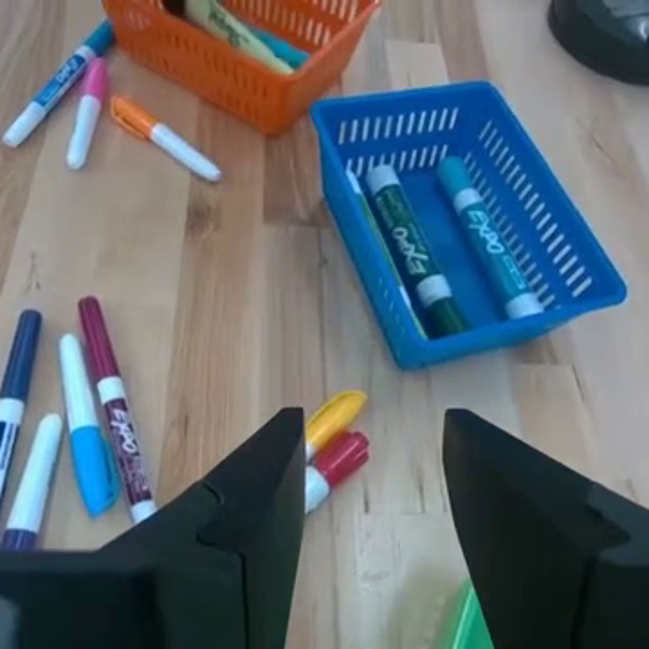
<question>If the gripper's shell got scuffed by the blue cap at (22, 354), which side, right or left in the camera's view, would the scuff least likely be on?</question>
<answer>Right.</answer>
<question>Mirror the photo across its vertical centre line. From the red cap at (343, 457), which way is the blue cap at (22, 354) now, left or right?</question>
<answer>Right.</answer>
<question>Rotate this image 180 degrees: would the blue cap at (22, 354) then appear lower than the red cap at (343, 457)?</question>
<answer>Yes.</answer>
